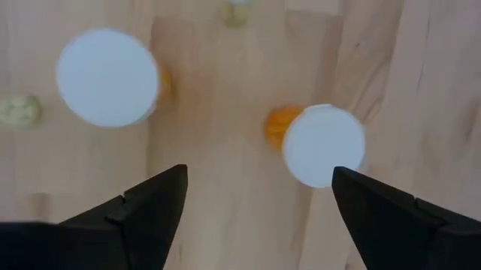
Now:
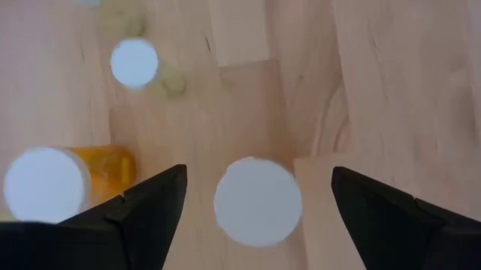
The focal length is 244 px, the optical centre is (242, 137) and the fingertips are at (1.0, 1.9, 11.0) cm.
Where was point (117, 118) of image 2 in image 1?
[163, 27]
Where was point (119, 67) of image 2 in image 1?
out of view
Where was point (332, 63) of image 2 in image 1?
[388, 40]
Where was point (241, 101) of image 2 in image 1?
[297, 51]
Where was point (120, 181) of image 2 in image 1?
[164, 98]
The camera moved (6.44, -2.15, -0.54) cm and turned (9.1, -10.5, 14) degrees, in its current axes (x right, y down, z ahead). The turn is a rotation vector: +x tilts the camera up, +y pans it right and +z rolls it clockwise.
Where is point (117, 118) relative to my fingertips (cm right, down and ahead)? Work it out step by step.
Match in image 1: (163, 27)
Lens distortion: small
With the camera's turn undone = (163, 27) rotated by (-9.1, 10.5, -14) degrees = (195, 89)
Disparity in x = 195 − 117 = 78 px
Pixels from centre = 195 − 242 = -47 px
Depth = (focal length × move right − pixels from centre × move ahead) / disparity = (244 × 6.44 − (-47) × (-0.54)) / 78 = (1571.36 − 25.38) / 78 = 1545.98 / 78 = 19.8 cm
Right of the camera = (x − centre x) × depth / focal length = (117 − 242) × 19.8 / 244 = -10.1 cm
Down from the camera = (y − centre y) × depth / focal length = (118 − 137) × 19.8 / 244 = -1.5 cm
From the fingertips = (right, down, depth) − fingertips = (-10.1, -1.5, 19.8) − (1.0, 1.9, 11.0) = (-11.1, -3.4, 8.8) cm
Between the fingers? no
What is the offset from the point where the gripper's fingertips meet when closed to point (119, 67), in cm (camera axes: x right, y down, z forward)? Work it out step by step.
Match in image 1: out of view, so can't triangulate
Depth ≈ 13.2 cm
Right of the camera = (x − centre x) × depth / focal length = (119 − 242) × 13.2 / 244 = -6.7 cm
Down from the camera = (y − centre y) × depth / focal length = (67 − 137) × 13.2 / 244 = -3.8 cm
From the fingertips = (right, down, depth) − fingertips = (-6.7, -3.8, 13.2) − (1.0, 1.9, 11.0) = (-7.7, -5.7, 2.2) cm
Between the fingers? no
